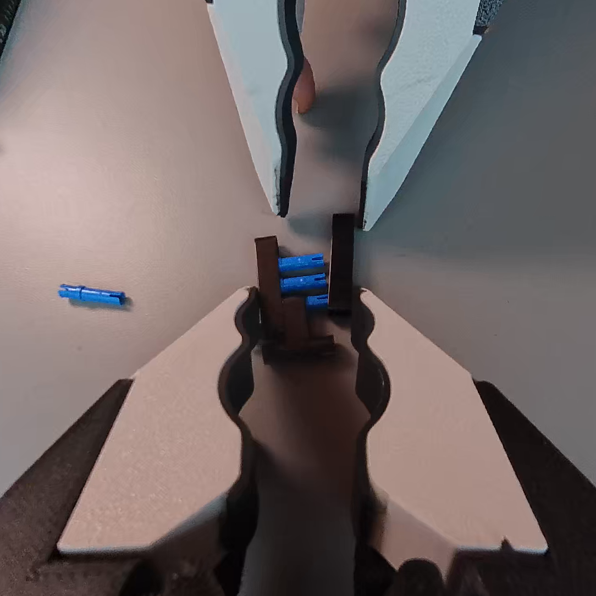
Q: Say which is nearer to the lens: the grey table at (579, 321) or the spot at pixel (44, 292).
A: The grey table at (579, 321)
